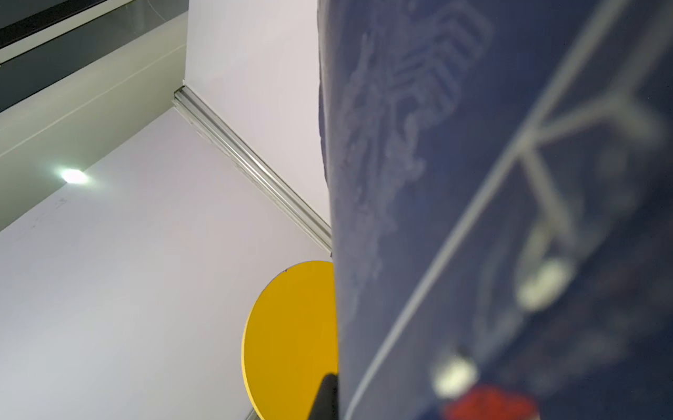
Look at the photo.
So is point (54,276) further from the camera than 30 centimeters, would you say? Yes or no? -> yes
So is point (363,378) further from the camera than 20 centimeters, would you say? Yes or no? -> no
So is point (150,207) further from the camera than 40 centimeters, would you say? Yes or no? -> yes
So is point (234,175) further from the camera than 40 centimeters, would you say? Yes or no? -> yes
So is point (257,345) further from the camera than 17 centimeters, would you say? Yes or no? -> yes
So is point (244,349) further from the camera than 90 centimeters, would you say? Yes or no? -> no
